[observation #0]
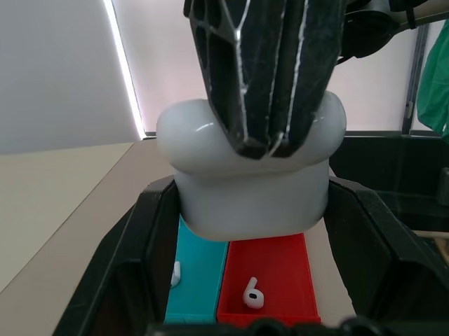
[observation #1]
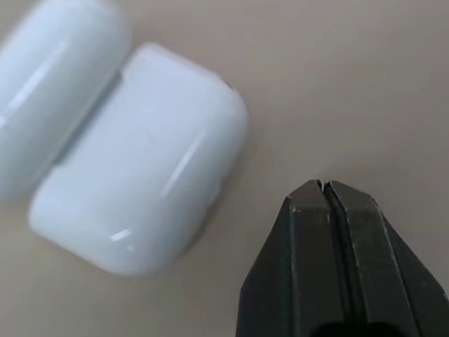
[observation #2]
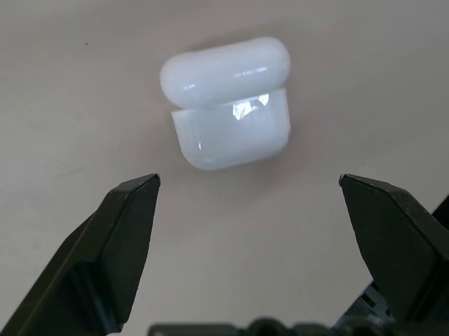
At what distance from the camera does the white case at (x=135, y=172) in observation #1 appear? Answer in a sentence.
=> The white case at (x=135, y=172) in observation #1 appears at a camera distance of 0.088 meters.
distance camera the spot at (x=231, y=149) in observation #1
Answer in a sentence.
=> From the lens, the spot at (x=231, y=149) in observation #1 is about 0.093 meters away.
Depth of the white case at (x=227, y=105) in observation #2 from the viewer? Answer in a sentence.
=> The camera is separated from the white case at (x=227, y=105) in observation #2 by 0.113 meters.
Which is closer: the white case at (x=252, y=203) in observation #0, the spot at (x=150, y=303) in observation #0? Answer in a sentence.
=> Looking at the white case at (x=252, y=203) in observation #0 and the spot at (x=150, y=303) in observation #0, the camera sits closer to the spot at (x=150, y=303) in observation #0.
